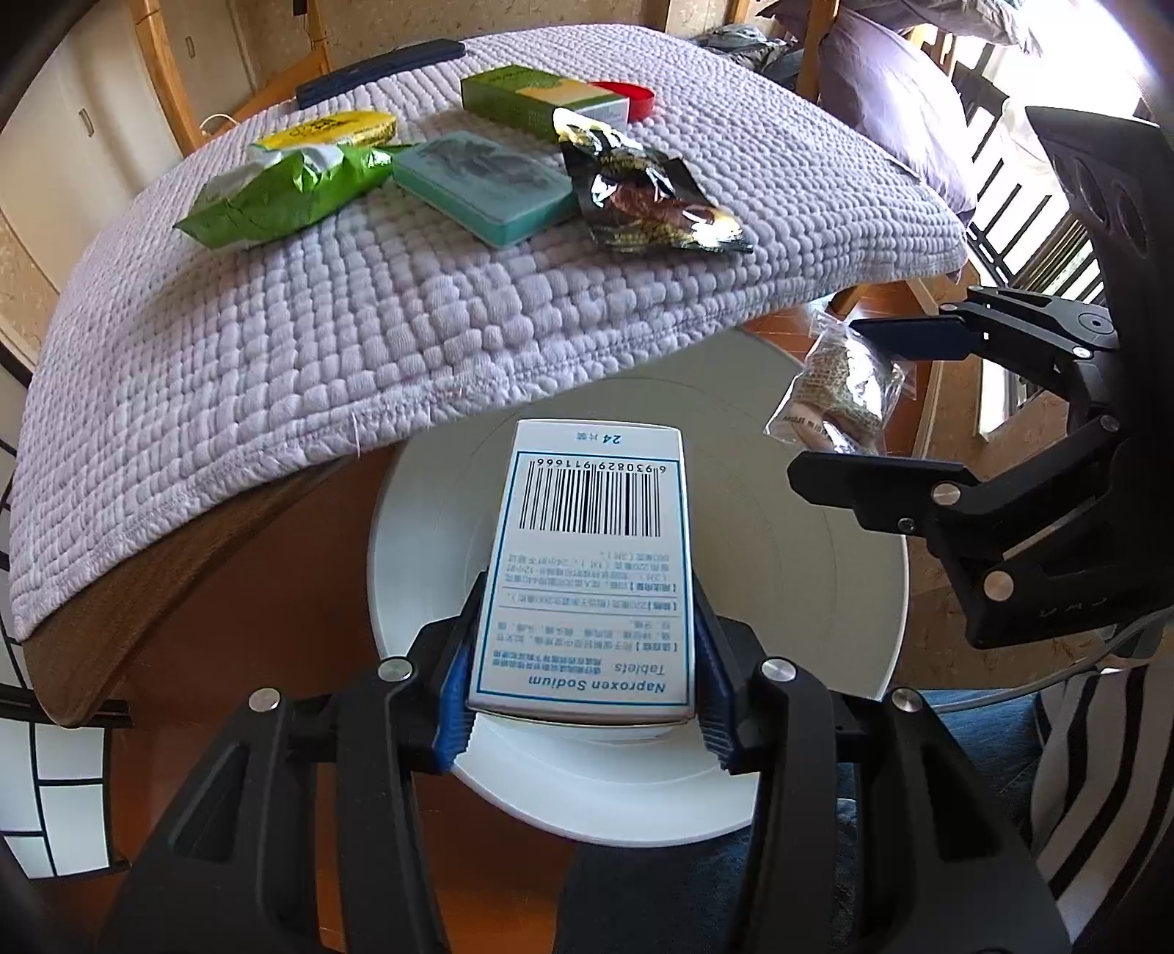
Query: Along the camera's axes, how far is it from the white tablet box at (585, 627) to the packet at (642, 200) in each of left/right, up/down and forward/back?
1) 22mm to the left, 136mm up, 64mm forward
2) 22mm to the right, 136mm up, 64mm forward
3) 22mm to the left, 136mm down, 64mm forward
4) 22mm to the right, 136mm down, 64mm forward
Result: 2
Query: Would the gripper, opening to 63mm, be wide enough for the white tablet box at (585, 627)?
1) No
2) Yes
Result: 2
